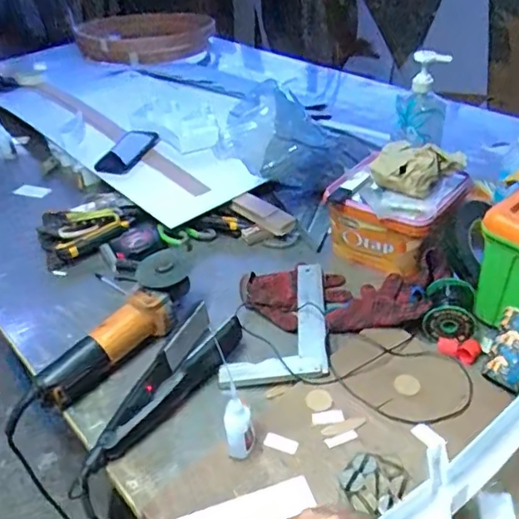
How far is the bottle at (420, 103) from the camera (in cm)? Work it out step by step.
Opposite edges: (427, 49), (416, 145)
Actual size ≈ 17.0 cm
Size in the image = √((427 - 416)² + (145 - 49)²) = 97 px
Focal length ≈ 550 px
Depth = focal length × actual size / size in the image = 550 × 17.0 / 97 = 96.4 cm
